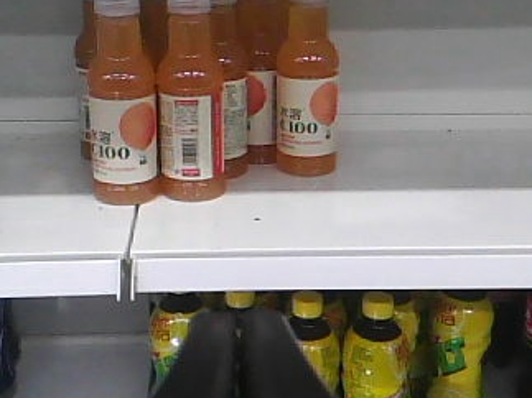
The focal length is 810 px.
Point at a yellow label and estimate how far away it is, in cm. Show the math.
Pixel: (374, 365)
Edge pixels: (344, 394), (404, 396)
Size in pixels = sqrt((404 - 344)**2 + (396 - 394)**2) = 60 px
Real size ~ 5.8 cm
Distance = focal length * real size / size in pixels = 810 * 5.8 / 60 = 78.3 cm
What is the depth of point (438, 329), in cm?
87.8
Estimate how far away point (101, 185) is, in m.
0.78
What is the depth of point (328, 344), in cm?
79.9
